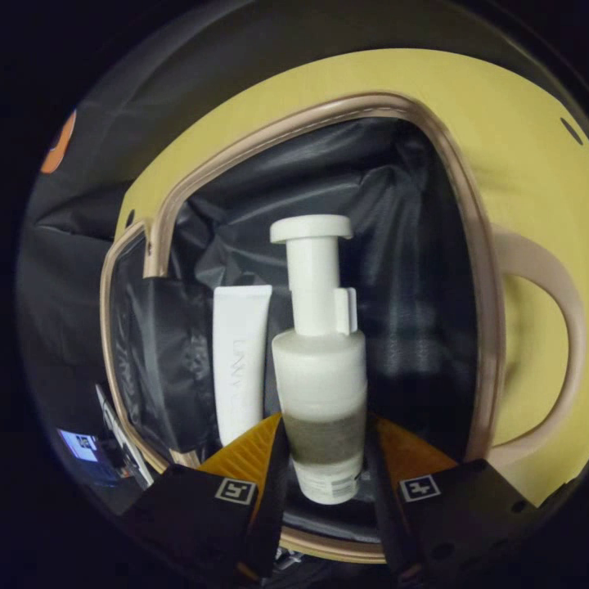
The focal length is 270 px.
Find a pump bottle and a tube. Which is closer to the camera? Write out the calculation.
Pump bottle: pixel (317, 360), depth ≈ 9.3 cm
Tube: pixel (240, 360), depth ≈ 20.7 cm
Depths: 9.3 < 20.7
Answer: pump bottle
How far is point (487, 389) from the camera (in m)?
0.100
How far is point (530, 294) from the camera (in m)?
0.182
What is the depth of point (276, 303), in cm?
20.4
